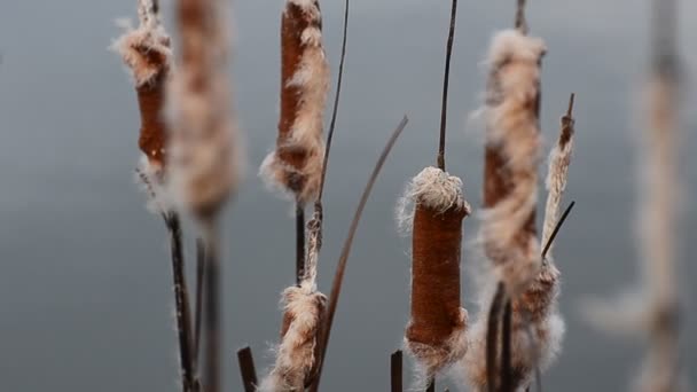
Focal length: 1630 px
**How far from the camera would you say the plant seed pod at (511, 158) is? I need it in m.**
0.839 m, roughly.

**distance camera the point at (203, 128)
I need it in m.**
Roughly 0.604 m.

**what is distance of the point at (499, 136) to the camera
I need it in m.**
0.842 m from the camera.

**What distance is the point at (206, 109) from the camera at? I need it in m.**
It's about 0.602 m away.

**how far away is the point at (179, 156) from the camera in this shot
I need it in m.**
Its depth is about 0.617 m.

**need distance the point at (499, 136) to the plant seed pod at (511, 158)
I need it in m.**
Best guess: 0.013 m.

